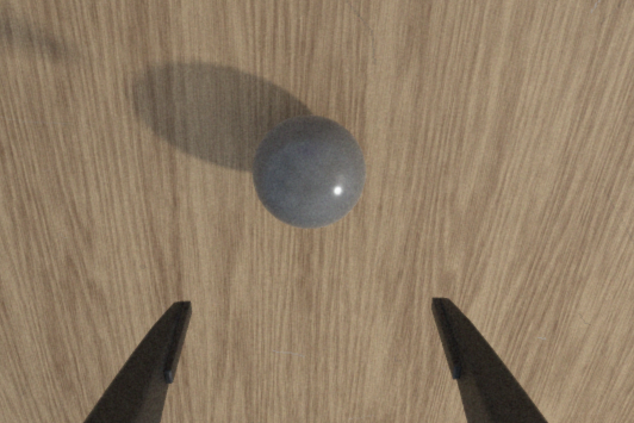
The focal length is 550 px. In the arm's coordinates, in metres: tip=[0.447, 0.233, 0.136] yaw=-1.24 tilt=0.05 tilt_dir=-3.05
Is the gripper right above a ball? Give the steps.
Ball: pixel (309, 172)
Where the gripper would land: (311, 220)
Offset right in the picture: about -0.001 m
Offset up in the picture: about 0.019 m
Picture right, in the arm's axes = (cos(yaw), sin(yaw)) = (cos(-1.24), sin(-1.24)) = (0.325, -0.946)
Picture up, in the arm's axes = (-sin(yaw), cos(yaw)) = (0.946, 0.325)
Move = offset right * picture right + offset up * picture up = -0.001 * (0.325, -0.946) + 0.019 * (0.946, 0.325) = (0.018, 0.007) m
Target = tip + move = (0.447, 0.233) + (0.018, 0.007) = (0.465, 0.240) m
Length of the move = sqrt(0.018^2 + 0.007^2) = 0.019 m
Lined up (within 0.02 m)? 0.019 < 0.02, so yes
